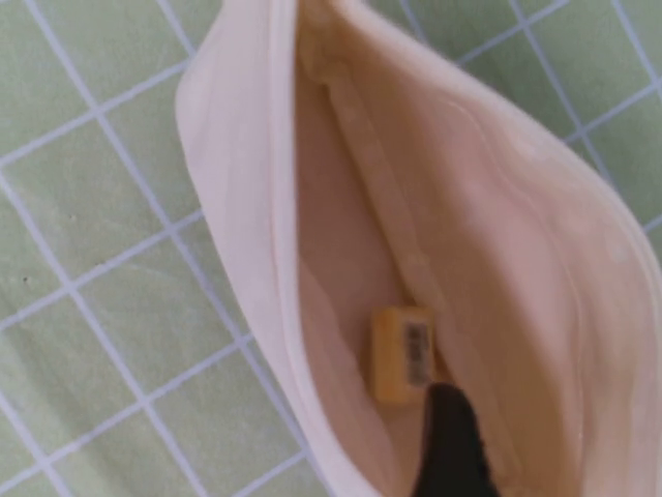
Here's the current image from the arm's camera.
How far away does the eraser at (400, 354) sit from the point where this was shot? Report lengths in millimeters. 213 millimeters
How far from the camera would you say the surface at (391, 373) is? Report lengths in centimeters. 21.4 centimeters
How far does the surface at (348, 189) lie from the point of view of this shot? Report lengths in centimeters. 22.1 centimeters
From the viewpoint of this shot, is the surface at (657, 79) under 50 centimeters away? yep
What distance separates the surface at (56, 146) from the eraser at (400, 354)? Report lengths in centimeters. 13.8 centimeters
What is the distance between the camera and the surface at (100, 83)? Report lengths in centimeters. 21.8 centimeters
